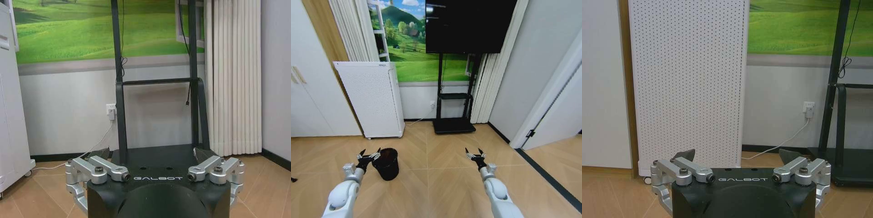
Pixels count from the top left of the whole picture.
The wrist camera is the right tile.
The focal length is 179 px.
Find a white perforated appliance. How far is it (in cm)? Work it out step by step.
Pixel: (689, 81)
Edge pixels: (634, 87), (744, 87)
Size in the image = 744 - 634 = 110 px
Physical size ≈ 53.9 cm
Depth = focal length × physical size / size in the image = 179 × 53.9 / 110 = 87.7 cm
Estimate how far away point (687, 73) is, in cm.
84.7
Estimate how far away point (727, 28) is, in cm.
79.6
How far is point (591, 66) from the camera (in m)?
0.893
